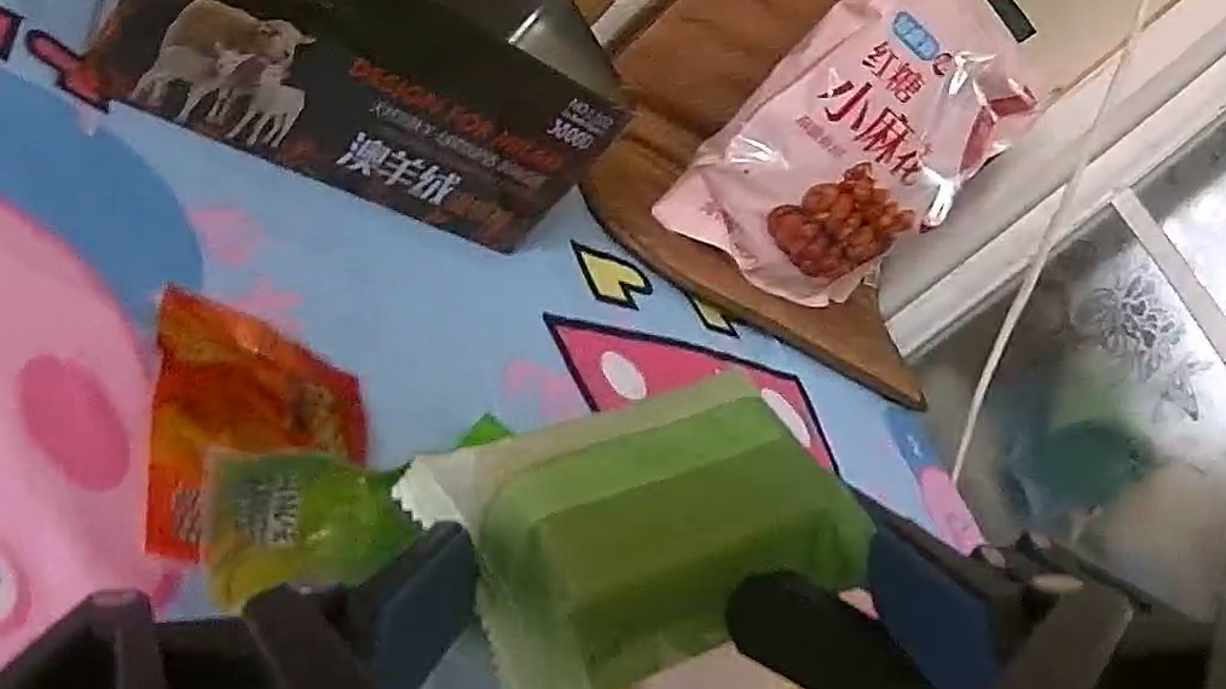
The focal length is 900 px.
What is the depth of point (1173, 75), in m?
0.683
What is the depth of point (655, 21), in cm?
50.2
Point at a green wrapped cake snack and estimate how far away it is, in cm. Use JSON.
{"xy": [666, 539], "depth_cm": 14.3}
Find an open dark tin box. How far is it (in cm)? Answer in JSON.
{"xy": [376, 80], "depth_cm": 28.3}
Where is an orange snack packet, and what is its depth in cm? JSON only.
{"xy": [243, 406], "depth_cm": 20.5}
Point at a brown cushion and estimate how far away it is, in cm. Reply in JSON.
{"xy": [727, 32], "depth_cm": 51.6}
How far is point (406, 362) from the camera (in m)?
0.278
